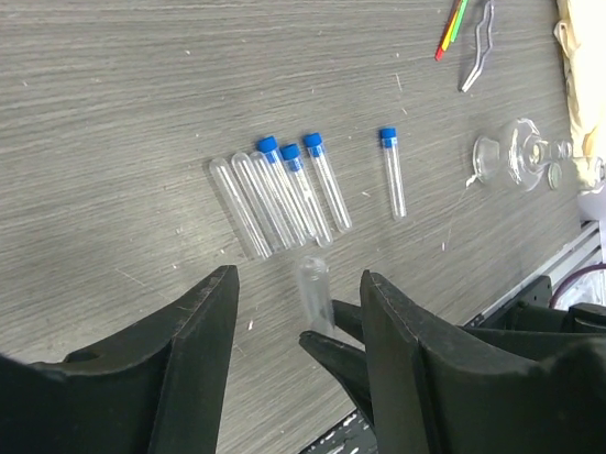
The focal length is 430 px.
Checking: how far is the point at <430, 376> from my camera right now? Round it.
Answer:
7 cm.
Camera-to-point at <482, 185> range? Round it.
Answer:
49 cm.
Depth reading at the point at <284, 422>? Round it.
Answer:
33 cm.
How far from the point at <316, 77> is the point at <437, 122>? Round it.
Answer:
16 cm.
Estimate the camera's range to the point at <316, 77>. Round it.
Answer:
34 cm.
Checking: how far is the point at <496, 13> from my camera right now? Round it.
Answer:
50 cm.
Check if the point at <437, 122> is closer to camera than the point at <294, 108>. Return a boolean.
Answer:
False
